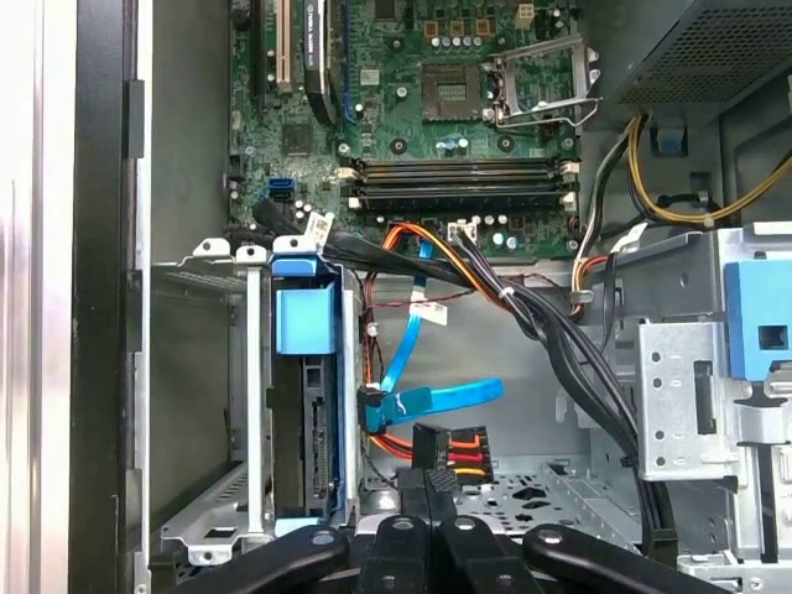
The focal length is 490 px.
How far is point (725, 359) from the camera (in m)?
0.19
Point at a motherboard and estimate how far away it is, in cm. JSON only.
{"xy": [369, 123], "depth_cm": 34.6}
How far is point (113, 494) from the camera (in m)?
0.18
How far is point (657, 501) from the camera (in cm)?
18.8
